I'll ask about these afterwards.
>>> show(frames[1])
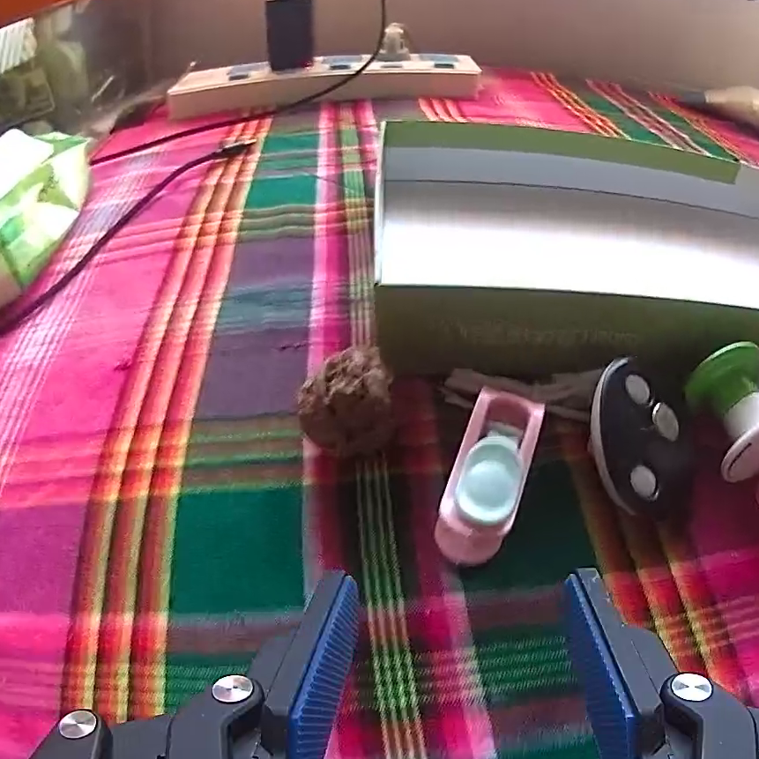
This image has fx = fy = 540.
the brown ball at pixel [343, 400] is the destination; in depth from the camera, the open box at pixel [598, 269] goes closer
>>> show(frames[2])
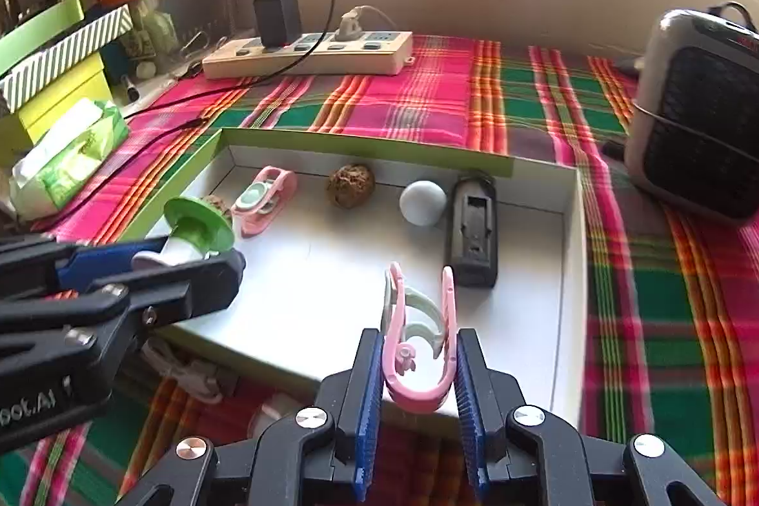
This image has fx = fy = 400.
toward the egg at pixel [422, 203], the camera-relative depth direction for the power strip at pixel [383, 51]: closer
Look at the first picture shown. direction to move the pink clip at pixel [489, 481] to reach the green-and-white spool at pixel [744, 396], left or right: right
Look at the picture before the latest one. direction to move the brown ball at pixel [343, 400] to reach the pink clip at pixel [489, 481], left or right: right
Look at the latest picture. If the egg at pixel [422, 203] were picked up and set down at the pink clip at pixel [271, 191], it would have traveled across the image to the left.
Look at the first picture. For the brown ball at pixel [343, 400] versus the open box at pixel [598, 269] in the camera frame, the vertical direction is down.
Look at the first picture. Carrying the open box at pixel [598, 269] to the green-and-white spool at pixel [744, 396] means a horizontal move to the right in the frame.
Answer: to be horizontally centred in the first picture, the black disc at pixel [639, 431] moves left.
